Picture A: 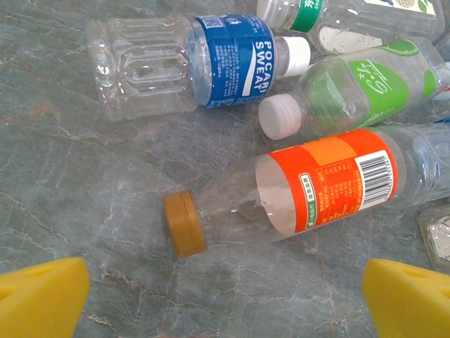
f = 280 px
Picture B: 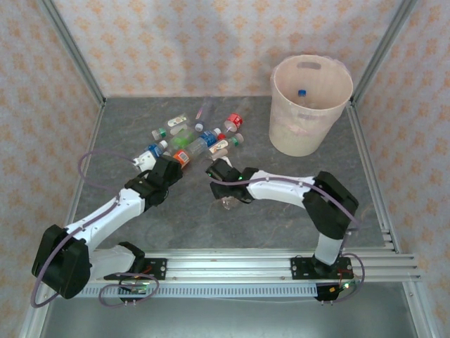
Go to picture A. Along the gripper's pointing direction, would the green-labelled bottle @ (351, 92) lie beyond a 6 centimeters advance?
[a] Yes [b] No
[a]

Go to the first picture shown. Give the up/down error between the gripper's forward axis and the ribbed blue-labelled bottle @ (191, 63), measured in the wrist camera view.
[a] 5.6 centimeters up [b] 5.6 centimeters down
[a]

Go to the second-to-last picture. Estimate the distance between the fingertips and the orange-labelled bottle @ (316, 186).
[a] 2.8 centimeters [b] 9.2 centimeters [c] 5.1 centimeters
[b]

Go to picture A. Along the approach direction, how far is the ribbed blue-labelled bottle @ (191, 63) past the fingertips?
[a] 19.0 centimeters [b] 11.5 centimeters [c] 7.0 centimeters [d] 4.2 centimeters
[b]

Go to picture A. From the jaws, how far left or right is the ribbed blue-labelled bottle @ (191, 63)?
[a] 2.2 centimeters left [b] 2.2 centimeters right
[a]

